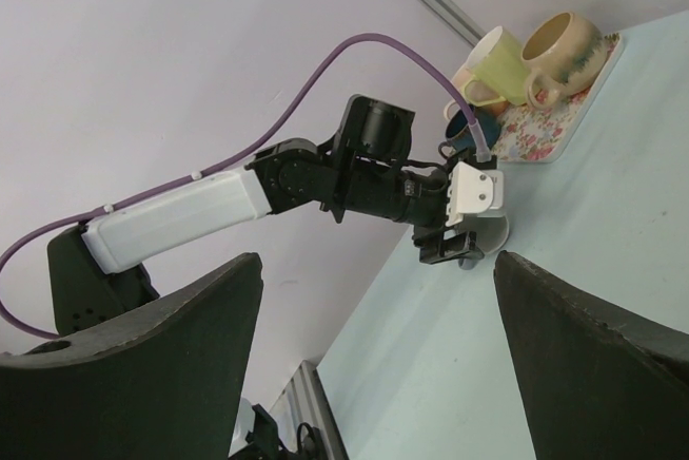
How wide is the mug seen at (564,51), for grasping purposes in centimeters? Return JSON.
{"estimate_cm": 10.0}

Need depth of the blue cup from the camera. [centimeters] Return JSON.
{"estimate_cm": 78.2}

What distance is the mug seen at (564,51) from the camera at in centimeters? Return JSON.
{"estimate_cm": 57.2}

